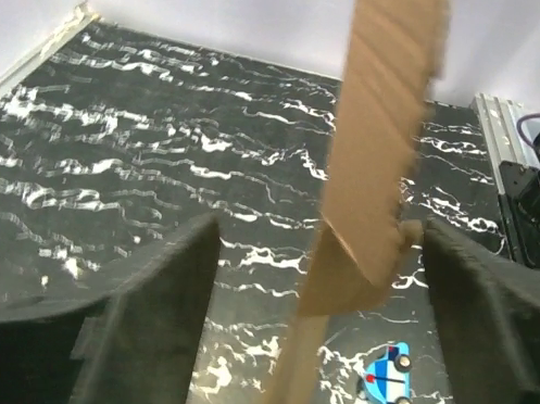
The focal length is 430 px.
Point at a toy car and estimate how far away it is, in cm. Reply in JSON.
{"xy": [386, 380], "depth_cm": 38.6}
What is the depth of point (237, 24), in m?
0.754
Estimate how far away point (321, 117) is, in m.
0.671
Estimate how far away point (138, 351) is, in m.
0.089
